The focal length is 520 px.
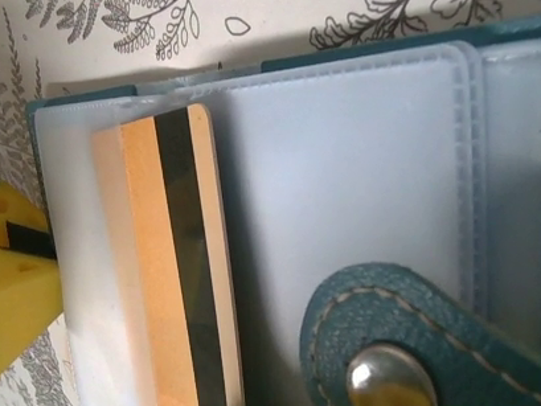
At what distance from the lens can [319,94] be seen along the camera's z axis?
0.248 ft

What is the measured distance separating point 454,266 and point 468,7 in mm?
32

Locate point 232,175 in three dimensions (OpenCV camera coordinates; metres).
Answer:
(-0.007, -0.005, 0.092)

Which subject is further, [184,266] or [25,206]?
[25,206]

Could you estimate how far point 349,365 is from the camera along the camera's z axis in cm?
6.2

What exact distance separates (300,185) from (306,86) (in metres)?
0.01

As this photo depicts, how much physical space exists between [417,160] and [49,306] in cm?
12.4

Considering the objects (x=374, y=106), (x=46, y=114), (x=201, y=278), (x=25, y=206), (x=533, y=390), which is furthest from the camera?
(x=25, y=206)

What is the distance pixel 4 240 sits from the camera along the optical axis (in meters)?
0.16

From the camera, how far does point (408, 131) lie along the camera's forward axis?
0.07m

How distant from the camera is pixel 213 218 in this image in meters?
0.09

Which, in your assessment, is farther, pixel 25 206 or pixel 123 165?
pixel 25 206

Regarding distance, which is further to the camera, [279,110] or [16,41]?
[16,41]

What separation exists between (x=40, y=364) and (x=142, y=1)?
17.6cm

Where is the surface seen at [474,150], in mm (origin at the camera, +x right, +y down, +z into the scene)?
(23, -6, 62)

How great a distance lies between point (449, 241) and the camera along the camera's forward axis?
6.5 cm

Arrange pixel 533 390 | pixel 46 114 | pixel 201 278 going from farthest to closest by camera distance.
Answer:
pixel 46 114
pixel 201 278
pixel 533 390

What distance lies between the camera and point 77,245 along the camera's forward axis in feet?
0.45

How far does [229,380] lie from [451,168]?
54 mm

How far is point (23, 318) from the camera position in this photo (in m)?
0.14

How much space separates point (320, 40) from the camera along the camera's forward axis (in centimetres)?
8.2

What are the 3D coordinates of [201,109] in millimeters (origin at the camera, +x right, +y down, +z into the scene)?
(-11, -15, 86)

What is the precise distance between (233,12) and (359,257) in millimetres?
50
